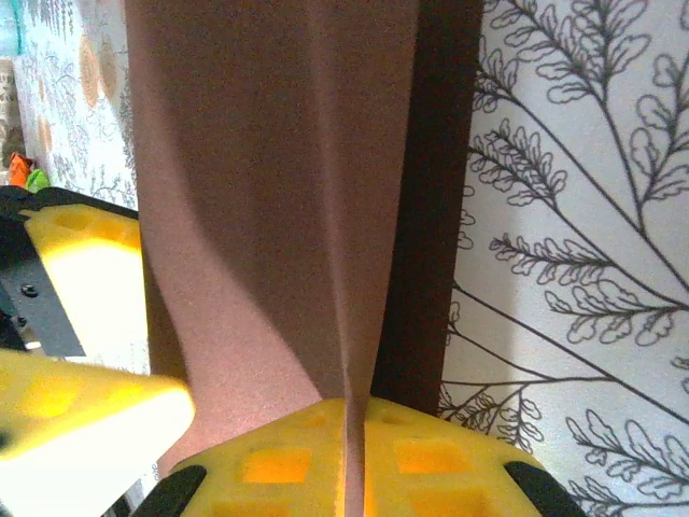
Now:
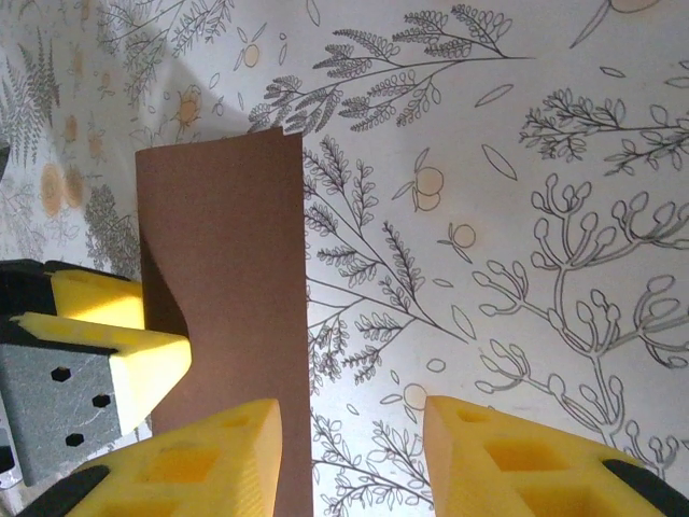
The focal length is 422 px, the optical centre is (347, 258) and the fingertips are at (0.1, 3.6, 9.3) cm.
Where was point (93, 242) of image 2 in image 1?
[129, 149]
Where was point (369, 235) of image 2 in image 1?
[672, 229]
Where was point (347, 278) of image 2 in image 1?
[567, 318]
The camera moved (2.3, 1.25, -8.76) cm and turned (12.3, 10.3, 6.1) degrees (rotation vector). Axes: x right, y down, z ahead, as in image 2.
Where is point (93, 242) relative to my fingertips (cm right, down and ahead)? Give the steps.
In image 1: (129, 149)
Lens distortion: small
With the camera's turn undone = (129, 149) rotated by (-12.3, -10.3, -6.1) degrees = (23, 265)
Disparity in x = 23 - 93 = -70 px
Pixels from centre = 23 - 347 = -324 px
Depth = (focal length · move right - pixels from centre · move ahead) / disparity = (422 · 2.3 - (-324) · (-8.76)) / (-70) = (970.6 - 2838.24) / (-70) = -1867.64 / (-70) = 26.7 cm
Right of the camera ≈ -16.3 cm
Down from the camera ≈ -1.0 cm
Offset = (right, down, depth) - fingertips = (-16.3, -1.0, 26.7) - (0.1, 3.6, 9.3) = (-16.4, -4.6, 17.4) cm
Between the fingers? no
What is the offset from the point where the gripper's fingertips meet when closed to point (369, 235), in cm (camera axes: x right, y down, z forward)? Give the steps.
In image 1: (672, 229)
Lens distortion: small
With the camera's turn undone = (672, 229) rotated by (-12.3, -10.3, -6.1) degrees = (565, 291)
Disparity in x = 565 - 369 = 196 px
Pixels from centre = 565 - 347 = 218 px
Depth = (focal length · move right - pixels from centre · move ahead) / disparity = (422 · 2.3 - 218 · (-8.76)) / 196 = (970.6 - (-1909.68)) / 196 = 2880.28 / 196 = 14.7 cm
Right of the camera = (x - centre x) · depth / focal length = (369 - 347) · 14.7 / 422 = 0.8 cm
Down from the camera = (y - centre y) · depth / focal length = (235 - 258) · 14.7 / 422 = -0.8 cm
Offset = (right, down, depth) - fingertips = (0.8, -0.8, 14.7) - (0.1, 3.6, 9.3) = (0.7, -4.4, 5.4) cm
Between the fingers? no
